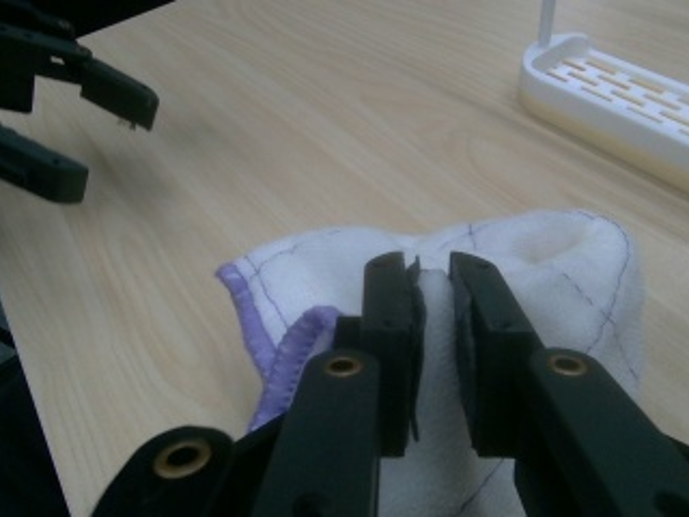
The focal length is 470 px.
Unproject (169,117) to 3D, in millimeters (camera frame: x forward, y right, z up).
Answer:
(343, -124, 100)

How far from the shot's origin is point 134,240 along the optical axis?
267 millimetres

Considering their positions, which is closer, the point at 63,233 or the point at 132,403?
the point at 132,403

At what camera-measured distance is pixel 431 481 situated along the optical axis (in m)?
0.09

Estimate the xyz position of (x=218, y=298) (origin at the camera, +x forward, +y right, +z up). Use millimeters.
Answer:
(232, -60, -19)

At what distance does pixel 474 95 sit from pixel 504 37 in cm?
8.3

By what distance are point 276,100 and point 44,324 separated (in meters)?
0.20

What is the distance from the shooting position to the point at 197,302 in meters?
0.23

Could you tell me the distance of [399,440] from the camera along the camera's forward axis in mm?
76

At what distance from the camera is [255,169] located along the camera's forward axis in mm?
291

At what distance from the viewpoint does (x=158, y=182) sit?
29.7 cm

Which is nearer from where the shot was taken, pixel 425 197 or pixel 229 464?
pixel 229 464

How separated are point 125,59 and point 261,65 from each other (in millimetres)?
128

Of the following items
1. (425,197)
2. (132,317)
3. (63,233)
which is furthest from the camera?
(63,233)

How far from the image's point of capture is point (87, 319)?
0.24 m

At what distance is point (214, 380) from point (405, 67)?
10.08 inches

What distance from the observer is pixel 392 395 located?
0.07 m
